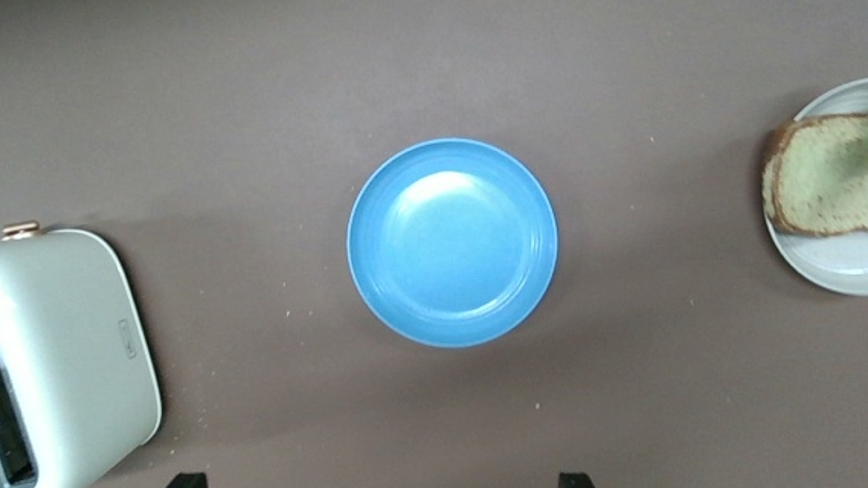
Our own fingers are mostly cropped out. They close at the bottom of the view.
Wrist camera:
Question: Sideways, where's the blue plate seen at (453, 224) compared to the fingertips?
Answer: Right: 0.039 m

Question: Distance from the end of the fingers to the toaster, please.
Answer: 0.412 m

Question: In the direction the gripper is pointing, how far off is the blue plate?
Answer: 0.416 m

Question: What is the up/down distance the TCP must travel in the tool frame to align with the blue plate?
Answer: Up: 0.061 m

